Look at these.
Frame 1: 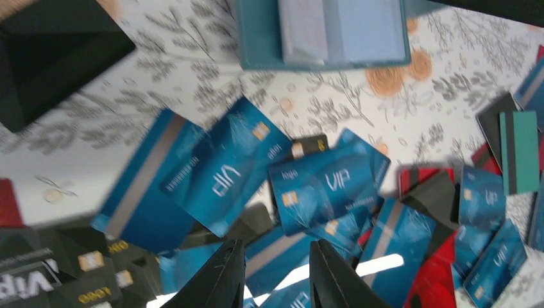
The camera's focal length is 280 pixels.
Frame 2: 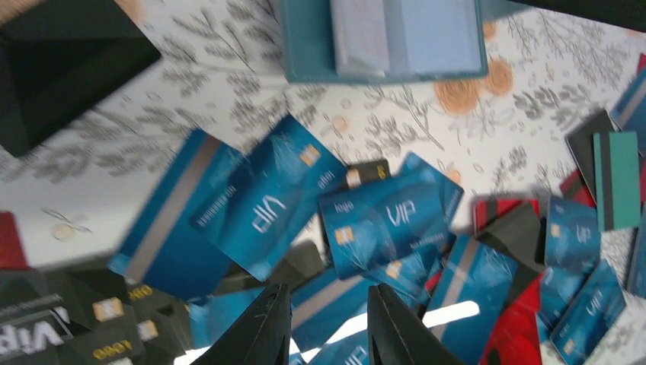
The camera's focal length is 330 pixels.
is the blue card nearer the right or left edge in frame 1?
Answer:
Right.
